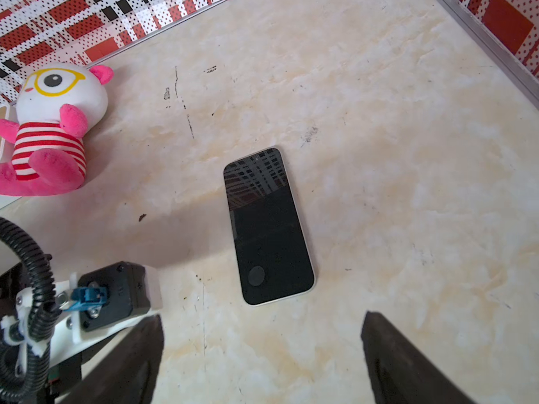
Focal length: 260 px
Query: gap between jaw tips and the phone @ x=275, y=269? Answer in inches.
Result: 6.3 inches.
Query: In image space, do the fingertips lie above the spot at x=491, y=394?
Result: Yes.
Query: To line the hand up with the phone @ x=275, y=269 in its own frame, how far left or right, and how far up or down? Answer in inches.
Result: Right by 0.6 inches and down by 3.5 inches.
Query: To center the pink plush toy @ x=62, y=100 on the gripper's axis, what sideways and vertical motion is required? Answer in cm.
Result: Left by 26.5 centimetres and up by 3.0 centimetres.
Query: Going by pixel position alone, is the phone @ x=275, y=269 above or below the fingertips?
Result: Above.
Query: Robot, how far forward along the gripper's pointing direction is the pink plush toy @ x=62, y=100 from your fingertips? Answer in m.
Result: 0.295 metres.
